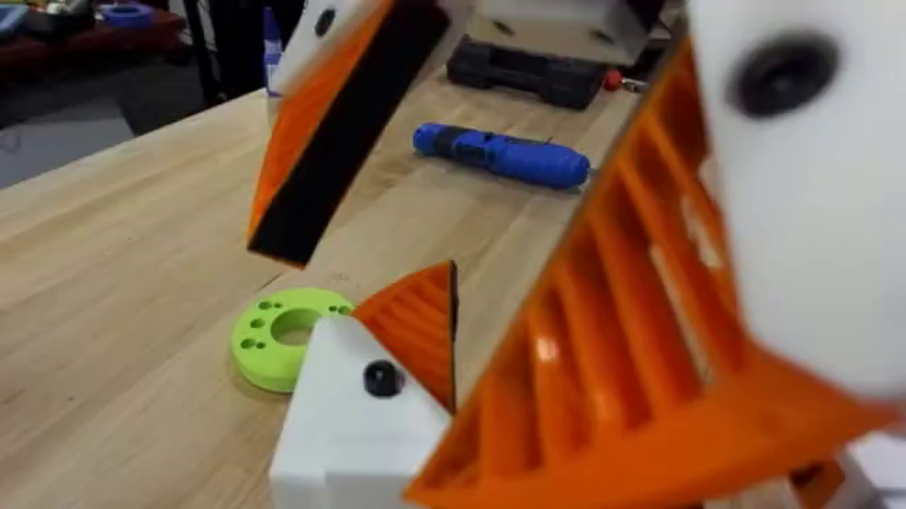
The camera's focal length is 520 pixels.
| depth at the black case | 78 cm |
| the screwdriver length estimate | 20 cm |
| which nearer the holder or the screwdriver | The holder |
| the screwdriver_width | 5 cm |
